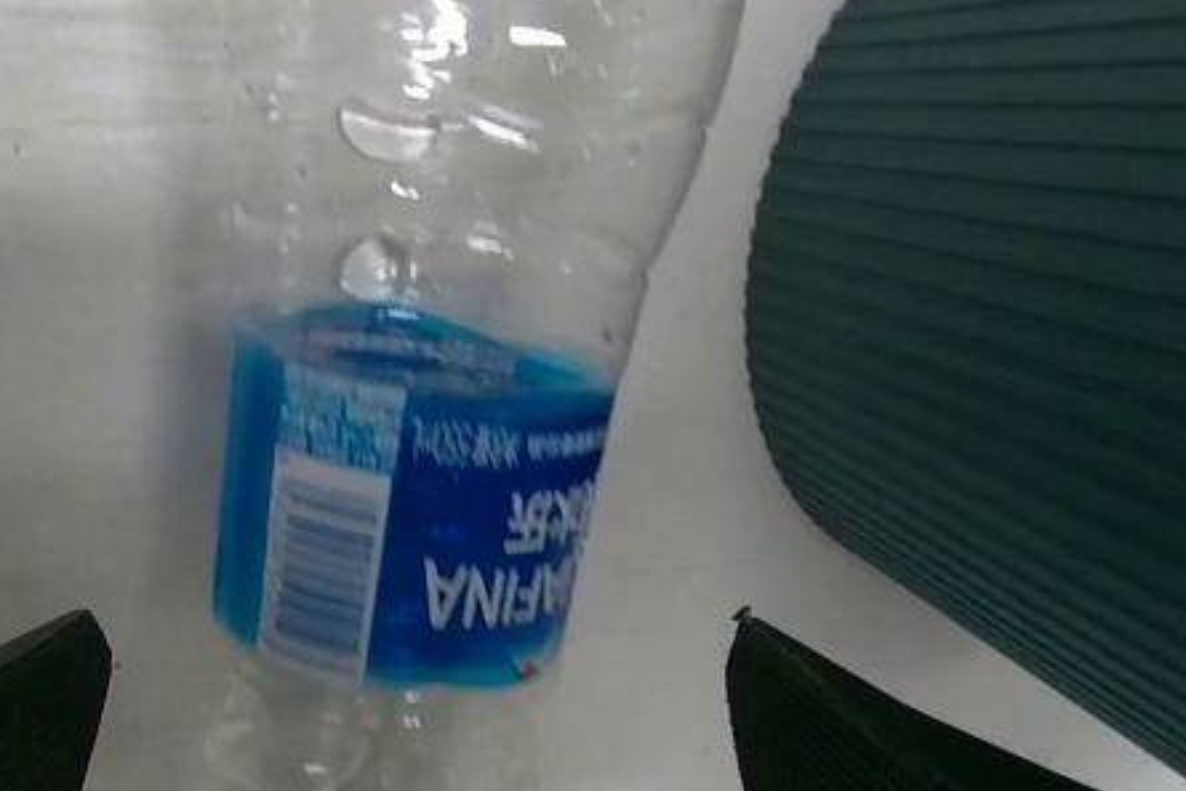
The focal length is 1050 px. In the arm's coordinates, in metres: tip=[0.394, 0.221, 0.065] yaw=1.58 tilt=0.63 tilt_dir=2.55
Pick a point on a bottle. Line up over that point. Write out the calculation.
Bottle: at (478, 59)
Spot straight below the gripper: (415, 643)
Gap right in the picture ≈ 0.030 m
Gap up in the picture ≈ 0.079 m
Picture right, in the arm's axes = (cos(yaw), sin(yaw)) = (cos(1.58), sin(1.58)) = (-0.009, 1.000)
Picture up, in the arm's axes = (-sin(yaw), cos(yaw)) = (-1.000, -0.009)
Move = gap right × picture right + gap up × picture up = 0.030 × (-0.009, 1.000) + 0.079 × (-1.000, -0.009) = (-0.079, 0.029) m
Target = tip + move = (0.394, 0.221) + (-0.079, 0.029) = (0.315, 0.250) m
Distance to move = √((-0.079)² + 0.029²) = 0.084 m
Already lined up (within 0.02 m)? 0.084 ≥ 0.02, so no
